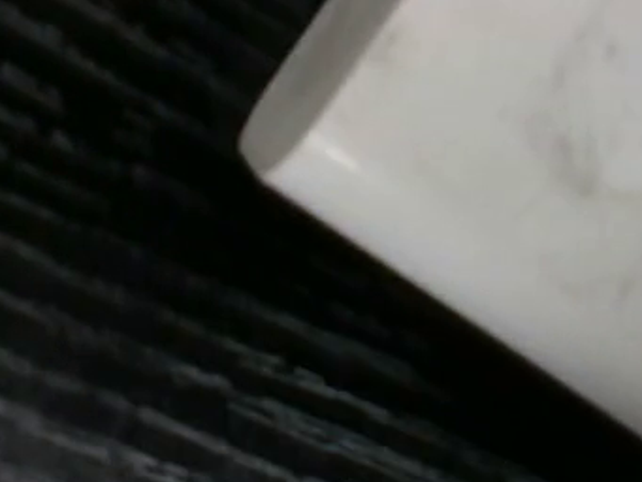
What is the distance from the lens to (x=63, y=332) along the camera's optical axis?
0.117 meters

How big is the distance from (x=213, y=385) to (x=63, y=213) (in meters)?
0.023

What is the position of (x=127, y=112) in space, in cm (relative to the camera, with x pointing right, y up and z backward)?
(-1.9, 1.3, -11.5)

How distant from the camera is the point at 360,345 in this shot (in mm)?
122

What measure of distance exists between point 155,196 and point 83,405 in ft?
0.074

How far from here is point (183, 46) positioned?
0.115 metres

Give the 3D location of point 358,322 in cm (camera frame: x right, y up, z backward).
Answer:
(0.4, -0.9, -12.2)

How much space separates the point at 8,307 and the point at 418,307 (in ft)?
0.137

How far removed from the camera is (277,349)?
0.121 metres

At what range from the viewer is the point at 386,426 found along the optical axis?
0.125 metres

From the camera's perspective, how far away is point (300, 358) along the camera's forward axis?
12.1 cm

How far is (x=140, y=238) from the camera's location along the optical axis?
11.7 centimetres

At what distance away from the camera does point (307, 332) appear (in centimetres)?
12.2

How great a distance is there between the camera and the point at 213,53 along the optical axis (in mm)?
115

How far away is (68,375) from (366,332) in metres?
0.031

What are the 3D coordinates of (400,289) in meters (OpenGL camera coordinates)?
(0.008, -0.005, -0.122)
